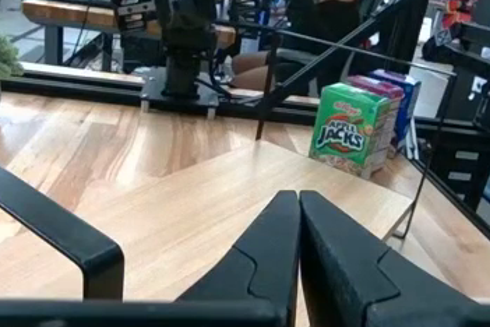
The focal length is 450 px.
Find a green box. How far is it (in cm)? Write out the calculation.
Location: (349, 122)
Endpoints: (316, 120), (379, 137)
Size in the image = √((379 − 316)² + (137 − 120)²) = 65 px
True size ≈ 7.9 cm
Distance from the camera = focal length × true size ÷ size in the image = 450 × 7.9 ÷ 65 = 54.7 cm
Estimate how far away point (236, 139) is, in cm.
69.1
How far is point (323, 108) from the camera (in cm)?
55.9
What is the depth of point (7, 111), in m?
0.642
